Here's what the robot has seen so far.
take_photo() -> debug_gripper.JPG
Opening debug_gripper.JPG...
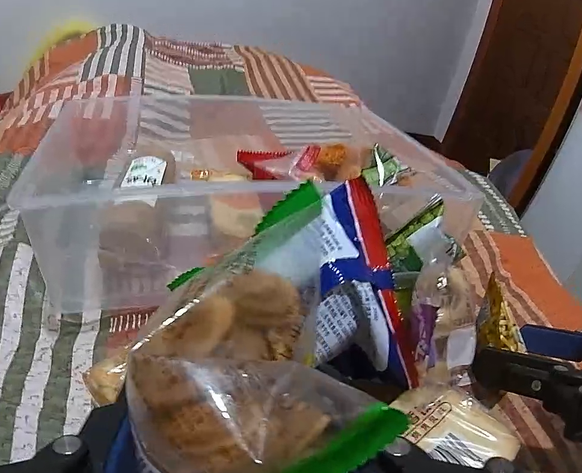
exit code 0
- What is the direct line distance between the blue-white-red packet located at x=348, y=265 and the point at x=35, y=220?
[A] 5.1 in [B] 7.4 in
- [A] 5.1 in
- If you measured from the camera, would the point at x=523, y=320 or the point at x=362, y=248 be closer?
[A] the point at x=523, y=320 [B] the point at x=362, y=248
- [B] the point at x=362, y=248
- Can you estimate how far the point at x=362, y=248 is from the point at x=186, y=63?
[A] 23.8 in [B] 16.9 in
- [A] 23.8 in
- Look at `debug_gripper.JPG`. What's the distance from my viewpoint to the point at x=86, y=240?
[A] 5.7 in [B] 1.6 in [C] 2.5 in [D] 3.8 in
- [A] 5.7 in
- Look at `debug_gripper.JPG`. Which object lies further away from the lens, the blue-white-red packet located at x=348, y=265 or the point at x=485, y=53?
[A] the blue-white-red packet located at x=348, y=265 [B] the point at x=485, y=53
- [B] the point at x=485, y=53
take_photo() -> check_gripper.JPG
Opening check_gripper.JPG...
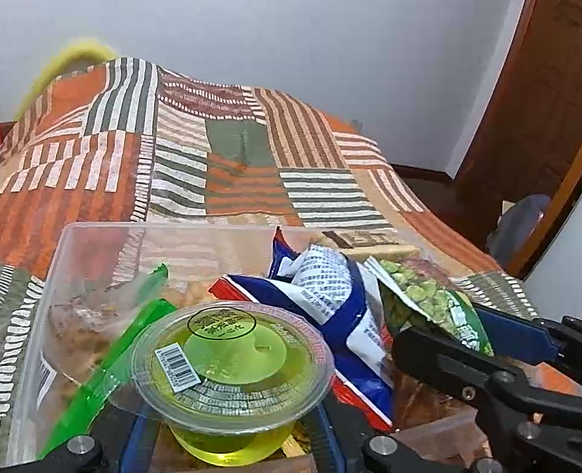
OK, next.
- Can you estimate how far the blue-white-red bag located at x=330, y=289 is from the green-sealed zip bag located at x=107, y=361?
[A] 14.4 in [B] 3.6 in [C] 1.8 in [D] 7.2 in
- [B] 3.6 in
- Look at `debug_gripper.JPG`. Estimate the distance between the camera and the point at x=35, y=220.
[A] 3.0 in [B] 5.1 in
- [B] 5.1 in
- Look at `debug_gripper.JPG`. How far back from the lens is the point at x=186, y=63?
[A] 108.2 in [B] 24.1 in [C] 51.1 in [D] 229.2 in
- [B] 24.1 in
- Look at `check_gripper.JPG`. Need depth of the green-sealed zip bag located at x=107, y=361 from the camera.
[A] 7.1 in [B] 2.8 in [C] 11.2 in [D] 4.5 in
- [D] 4.5 in
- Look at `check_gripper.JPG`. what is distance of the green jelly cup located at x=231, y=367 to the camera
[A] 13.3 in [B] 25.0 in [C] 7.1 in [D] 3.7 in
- [D] 3.7 in
